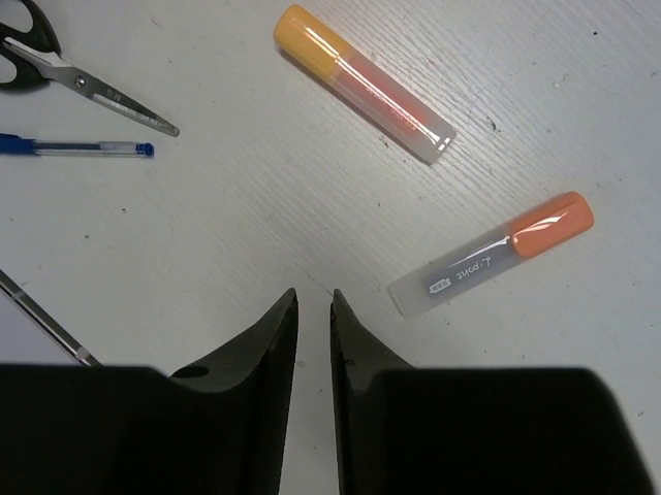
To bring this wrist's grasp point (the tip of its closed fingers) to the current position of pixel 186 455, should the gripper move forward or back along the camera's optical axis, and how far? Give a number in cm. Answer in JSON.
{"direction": "back", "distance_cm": 10.5}

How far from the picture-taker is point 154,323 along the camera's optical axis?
0.914 feet

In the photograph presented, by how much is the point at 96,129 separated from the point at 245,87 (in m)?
0.11

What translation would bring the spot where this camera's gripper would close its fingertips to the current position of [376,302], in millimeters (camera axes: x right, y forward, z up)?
(35, 103, -14)

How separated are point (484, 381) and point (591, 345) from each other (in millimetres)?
250

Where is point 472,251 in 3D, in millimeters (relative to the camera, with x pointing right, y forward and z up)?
(82, 235, 2)

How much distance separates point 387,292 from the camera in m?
0.25

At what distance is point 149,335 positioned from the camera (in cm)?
28.1

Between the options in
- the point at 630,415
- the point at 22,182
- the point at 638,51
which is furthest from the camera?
the point at 22,182

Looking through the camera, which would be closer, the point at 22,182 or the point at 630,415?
the point at 630,415

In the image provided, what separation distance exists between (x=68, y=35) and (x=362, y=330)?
28.5 centimetres

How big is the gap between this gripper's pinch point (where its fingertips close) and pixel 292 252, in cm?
11.0

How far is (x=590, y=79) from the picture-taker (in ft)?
0.71

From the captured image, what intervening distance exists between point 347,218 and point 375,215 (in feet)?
0.06

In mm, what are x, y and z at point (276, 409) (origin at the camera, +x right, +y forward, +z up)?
(-12, 92, -36)

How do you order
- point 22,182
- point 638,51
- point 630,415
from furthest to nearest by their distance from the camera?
point 22,182 > point 630,415 > point 638,51

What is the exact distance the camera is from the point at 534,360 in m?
0.24

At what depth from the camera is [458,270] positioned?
9.27 inches

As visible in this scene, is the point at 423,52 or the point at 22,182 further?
the point at 22,182

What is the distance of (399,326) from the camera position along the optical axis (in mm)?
252

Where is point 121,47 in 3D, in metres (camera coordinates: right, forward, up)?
(-0.133, 0.254, 0.131)

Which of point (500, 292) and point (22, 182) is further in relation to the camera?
point (22, 182)

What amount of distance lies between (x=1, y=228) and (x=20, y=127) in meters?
0.07

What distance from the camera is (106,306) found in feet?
0.93

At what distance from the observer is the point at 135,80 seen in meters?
0.26

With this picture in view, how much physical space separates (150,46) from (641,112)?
0.29 metres

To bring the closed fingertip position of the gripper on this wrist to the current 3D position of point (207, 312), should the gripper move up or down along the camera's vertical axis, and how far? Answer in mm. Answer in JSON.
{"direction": "down", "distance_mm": 23}
